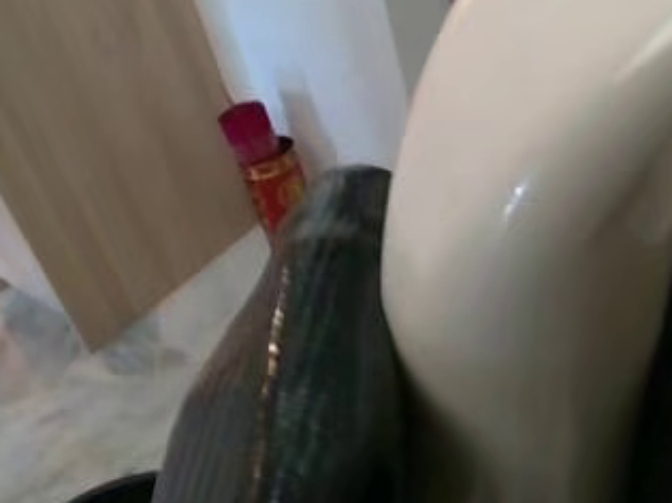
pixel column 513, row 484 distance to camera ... 67 mm.
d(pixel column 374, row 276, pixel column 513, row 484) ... 19 mm.
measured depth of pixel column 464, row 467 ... 67 mm.
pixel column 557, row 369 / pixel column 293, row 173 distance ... 1290 mm.
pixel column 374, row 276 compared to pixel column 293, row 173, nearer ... Pixel column 374, row 276.
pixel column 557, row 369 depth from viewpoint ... 59 mm.
